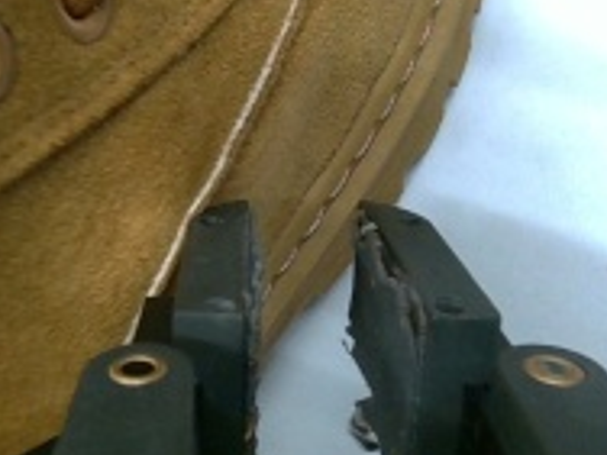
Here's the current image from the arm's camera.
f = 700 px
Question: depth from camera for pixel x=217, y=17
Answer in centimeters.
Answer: It's 9.6 centimeters away.

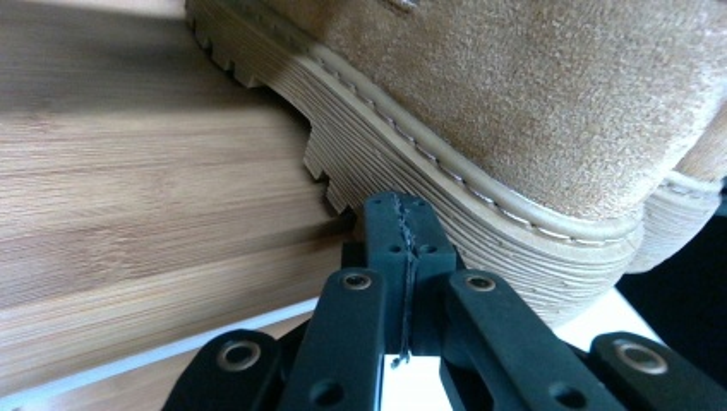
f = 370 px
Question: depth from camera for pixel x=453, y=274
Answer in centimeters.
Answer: It's 7.5 centimeters away.

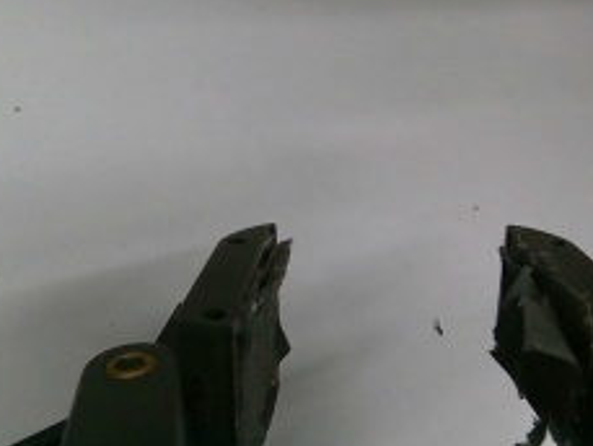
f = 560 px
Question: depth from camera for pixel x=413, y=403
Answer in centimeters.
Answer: It's 14.6 centimeters away.

